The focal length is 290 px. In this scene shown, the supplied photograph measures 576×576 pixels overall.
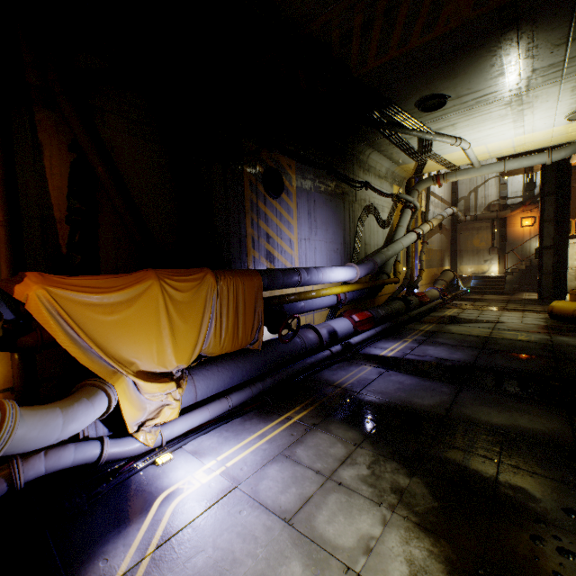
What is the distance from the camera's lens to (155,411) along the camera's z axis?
402cm

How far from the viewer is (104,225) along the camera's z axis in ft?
15.9

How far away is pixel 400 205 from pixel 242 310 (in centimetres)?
1312

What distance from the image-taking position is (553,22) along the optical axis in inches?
228

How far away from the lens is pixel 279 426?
4484 millimetres

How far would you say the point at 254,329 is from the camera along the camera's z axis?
5.88 meters

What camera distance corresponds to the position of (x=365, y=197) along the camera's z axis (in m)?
12.4

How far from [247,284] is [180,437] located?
2.79 metres

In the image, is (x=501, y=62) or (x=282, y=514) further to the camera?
(x=501, y=62)

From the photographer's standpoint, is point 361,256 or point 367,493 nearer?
point 367,493

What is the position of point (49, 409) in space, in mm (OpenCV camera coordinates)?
(-2146, 1099, 2596)

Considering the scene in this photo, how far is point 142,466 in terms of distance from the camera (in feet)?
11.8

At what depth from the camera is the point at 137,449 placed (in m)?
3.68

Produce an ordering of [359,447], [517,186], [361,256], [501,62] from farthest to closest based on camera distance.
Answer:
[517,186] > [361,256] > [501,62] > [359,447]

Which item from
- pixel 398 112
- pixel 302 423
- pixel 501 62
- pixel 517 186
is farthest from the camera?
pixel 517 186

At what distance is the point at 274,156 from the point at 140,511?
784 centimetres

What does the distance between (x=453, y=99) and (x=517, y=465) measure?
9335mm

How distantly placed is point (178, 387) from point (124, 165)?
3.92m

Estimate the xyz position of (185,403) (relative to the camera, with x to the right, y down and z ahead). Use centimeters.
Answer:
(-165, 187, 466)

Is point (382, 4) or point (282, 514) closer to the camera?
point (282, 514)

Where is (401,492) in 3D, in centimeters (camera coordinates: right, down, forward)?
(123, 221, 311)

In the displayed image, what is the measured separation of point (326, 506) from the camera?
296 cm

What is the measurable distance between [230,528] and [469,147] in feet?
46.1
